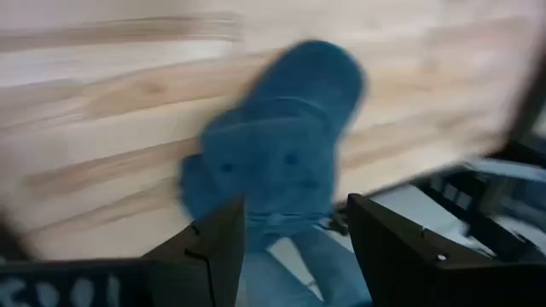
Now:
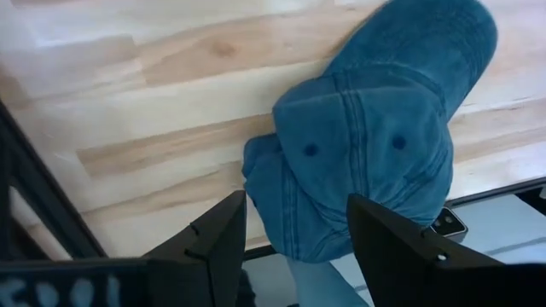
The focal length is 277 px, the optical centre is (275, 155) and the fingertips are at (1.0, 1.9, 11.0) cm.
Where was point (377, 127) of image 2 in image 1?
[275, 149]
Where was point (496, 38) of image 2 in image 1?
[365, 77]
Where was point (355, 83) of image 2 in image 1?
[262, 114]
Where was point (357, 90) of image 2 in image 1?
[260, 121]
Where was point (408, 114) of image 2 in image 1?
[297, 138]
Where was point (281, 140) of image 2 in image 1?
[205, 160]
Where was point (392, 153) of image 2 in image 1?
[286, 168]
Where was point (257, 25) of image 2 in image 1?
[182, 69]
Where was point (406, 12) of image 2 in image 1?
[298, 60]
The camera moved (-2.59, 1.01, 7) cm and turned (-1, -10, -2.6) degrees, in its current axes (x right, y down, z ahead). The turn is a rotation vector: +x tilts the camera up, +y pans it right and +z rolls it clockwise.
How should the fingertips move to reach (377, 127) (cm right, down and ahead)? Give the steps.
Match in image 1: (275, 149)
Lens distortion: small
Without the rotation = (275, 149) rotated by (1, 10, 2.6) degrees = (324, 145)
Disparity in x = 324 - 377 = -53 px
Pixels from centre = 324 - 275 = 49 px
Depth = (focal length * move right - pixels from centre * move ahead) / disparity = (277 * (-2.59) - 49 * 7) / (-53) = (-717.43 - 343) / (-53) = -1060.43 / (-53) = 20.0 cm
Right of the camera = (x - centre x) * depth / focal length = (377 - 275) * 20.0 / 277 = 7.4 cm
Down from the camera = (y - centre y) * depth / focal length = (127 - 155) * 20.0 / 277 = -2.0 cm
From the fingertips = (right, down, depth) - fingertips = (7.4, -2.0, 20.0) - (1.0, 1.9, 11.0) = (6.4, -3.9, 9.0) cm
Between the fingers? no
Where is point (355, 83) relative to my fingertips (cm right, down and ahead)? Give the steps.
Match in image 1: (262, 114)
Lens distortion: small
Without the rotation = (262, 114) rotated by (1, 10, 2.6) degrees = (313, 109)
Disparity in x = 313 - 355 = -42 px
Pixels from centre = 313 - 275 = 38 px
Depth = (focal length * move right - pixels from centre * move ahead) / disparity = (277 * (-2.59) - 38 * 7) / (-42) = (-717.43 - 266) / (-42) = -983.43 / (-42) = 23.4 cm
Right of the camera = (x - centre x) * depth / focal length = (355 - 275) * 23.4 / 277 = 6.8 cm
Down from the camera = (y - centre y) * depth / focal length = (83 - 155) * 23.4 / 277 = -6.1 cm
From the fingertips = (right, down, depth) - fingertips = (6.8, -6.1, 23.4) - (1.0, 1.9, 11.0) = (5.8, -8.0, 12.4) cm
Between the fingers? no
